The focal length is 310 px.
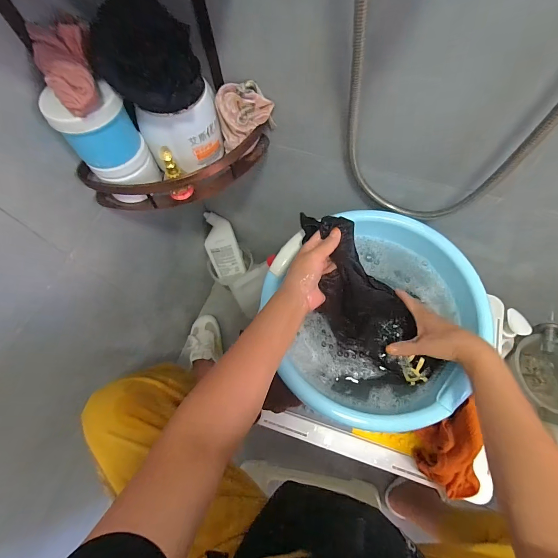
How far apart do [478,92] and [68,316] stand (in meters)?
0.68

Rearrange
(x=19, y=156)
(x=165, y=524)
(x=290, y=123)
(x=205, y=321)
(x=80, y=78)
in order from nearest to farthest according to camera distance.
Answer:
(x=165, y=524)
(x=80, y=78)
(x=19, y=156)
(x=290, y=123)
(x=205, y=321)

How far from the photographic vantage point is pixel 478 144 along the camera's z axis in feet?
1.36

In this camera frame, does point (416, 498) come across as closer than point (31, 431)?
No

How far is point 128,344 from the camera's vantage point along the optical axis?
72.6 centimetres

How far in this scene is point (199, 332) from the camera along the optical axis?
3.077 feet

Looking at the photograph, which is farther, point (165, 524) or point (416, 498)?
point (416, 498)

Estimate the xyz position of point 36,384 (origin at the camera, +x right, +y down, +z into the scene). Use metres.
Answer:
(-0.393, 0.171, 0.504)

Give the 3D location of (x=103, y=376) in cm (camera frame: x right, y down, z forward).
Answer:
(-37.7, 21.0, 66.8)

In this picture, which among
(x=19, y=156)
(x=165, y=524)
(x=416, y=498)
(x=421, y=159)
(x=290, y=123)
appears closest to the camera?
(x=165, y=524)

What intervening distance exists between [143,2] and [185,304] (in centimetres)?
71.5

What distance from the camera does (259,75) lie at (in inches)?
17.67

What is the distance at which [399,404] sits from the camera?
0.48 metres

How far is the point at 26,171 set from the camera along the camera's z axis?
1.261 ft

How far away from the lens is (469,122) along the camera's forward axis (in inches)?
15.65

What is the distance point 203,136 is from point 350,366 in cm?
41.0

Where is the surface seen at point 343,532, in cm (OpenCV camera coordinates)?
(8.3, 32.6, 40.0)

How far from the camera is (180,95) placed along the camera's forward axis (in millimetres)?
394

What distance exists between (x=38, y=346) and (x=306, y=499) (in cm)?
46.4

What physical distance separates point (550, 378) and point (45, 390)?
107.4 cm

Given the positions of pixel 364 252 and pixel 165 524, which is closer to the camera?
pixel 165 524

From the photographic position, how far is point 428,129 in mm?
424

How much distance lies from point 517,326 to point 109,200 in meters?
0.82
